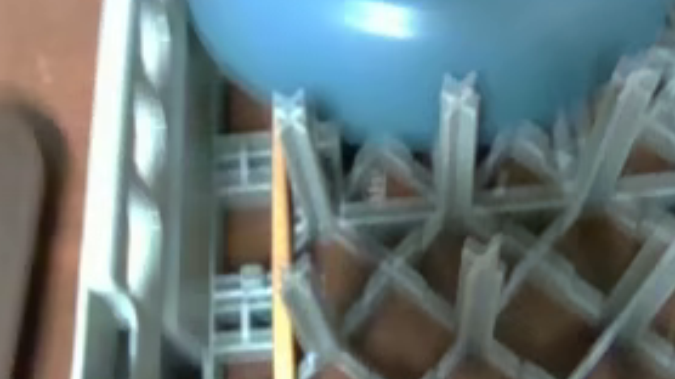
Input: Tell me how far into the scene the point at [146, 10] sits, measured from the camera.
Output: Seen from the camera, the point at [146, 10] lies at a depth of 28.8 centimetres.
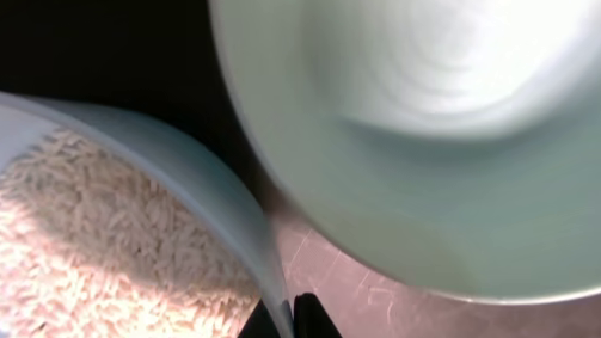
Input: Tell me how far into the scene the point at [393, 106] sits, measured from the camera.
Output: Seen from the camera, the point at [393, 106] lies at a depth of 11.4 centimetres.
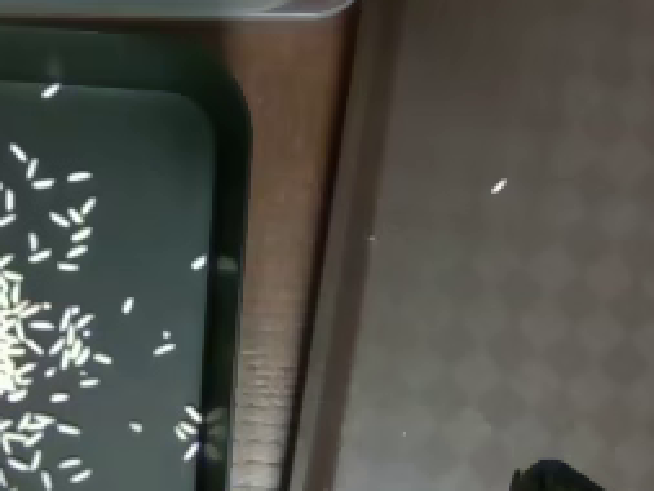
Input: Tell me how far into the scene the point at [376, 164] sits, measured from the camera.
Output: Seen from the camera, the point at [376, 164] lies at a depth of 25.4 centimetres.
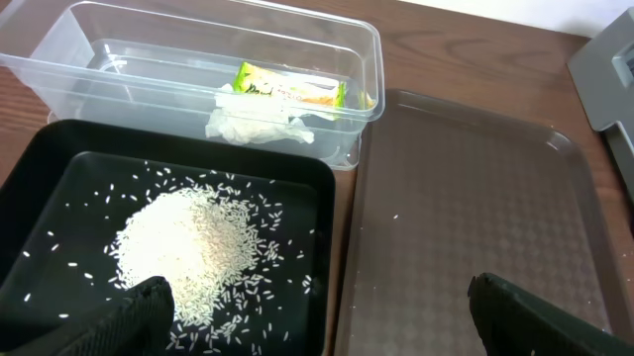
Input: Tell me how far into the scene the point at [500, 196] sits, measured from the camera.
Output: Seen from the camera, the point at [500, 196] lies at a depth of 38.4 centimetres.
